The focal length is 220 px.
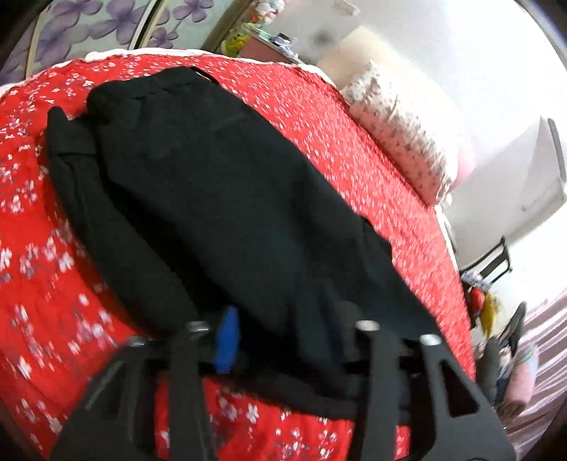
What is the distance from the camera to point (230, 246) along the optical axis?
0.115m

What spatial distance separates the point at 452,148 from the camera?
2.809 ft

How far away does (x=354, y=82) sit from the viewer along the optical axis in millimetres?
1129

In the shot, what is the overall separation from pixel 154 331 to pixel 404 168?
44.66 inches

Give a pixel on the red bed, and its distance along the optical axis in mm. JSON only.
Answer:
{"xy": [372, 149], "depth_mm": 778}

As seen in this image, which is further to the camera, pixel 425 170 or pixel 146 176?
pixel 425 170

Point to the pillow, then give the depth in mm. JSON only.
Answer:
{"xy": [400, 128], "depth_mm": 828}

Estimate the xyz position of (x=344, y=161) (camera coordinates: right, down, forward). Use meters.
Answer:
(0.142, -0.161, 0.468)

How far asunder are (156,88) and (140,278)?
16.5 cm

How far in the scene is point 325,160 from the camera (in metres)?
0.387

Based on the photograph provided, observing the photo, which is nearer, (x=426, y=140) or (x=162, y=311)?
(x=162, y=311)

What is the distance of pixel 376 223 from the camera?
1.284 feet

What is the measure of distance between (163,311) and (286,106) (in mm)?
463

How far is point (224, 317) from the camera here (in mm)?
85

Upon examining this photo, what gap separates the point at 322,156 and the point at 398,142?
726mm

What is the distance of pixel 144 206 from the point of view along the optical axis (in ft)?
0.313

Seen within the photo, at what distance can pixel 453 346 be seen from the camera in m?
0.406

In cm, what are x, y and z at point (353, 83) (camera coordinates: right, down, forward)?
(46.1, -97.3, 113.3)

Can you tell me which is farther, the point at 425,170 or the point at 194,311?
the point at 425,170
